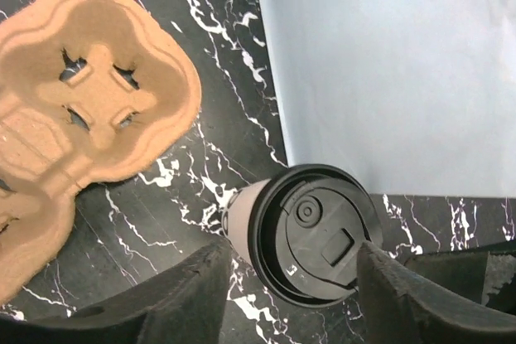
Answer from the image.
If you stood facing the lens, would the black-lidded cup located at (314, 236) be on your right compared to the pulp carrier located at (45, 149)?
[1] no
[2] yes
[1] no
Which way, right or left, is the correct direction to pan the camera to centre the pulp carrier located at (45, 149)?
[1] left
[2] right
[1] left
In a coordinate system for this image where y increases upward, would the black-lidded cup located at (314, 236) get a lower y value than the pulp carrier located at (45, 149)?
[1] yes
[2] no
[1] yes
Reading the photo row by row from the top, which of the black-lidded cup located at (314, 236) or the pulp carrier located at (45, 149) would you reach first?
[1] the pulp carrier
[2] the black-lidded cup
[1] the pulp carrier
